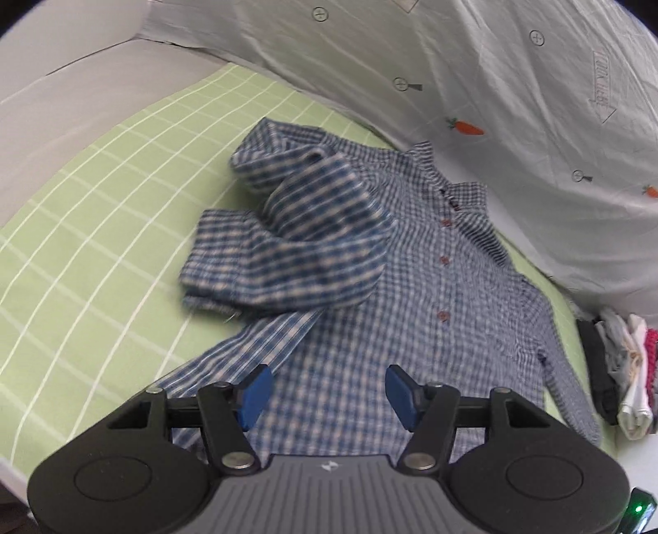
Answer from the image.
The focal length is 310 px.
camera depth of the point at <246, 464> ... 0.057m.
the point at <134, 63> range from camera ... 0.323m.
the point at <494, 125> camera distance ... 0.436m.
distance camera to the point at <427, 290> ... 0.343m.
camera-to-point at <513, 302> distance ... 0.446m.
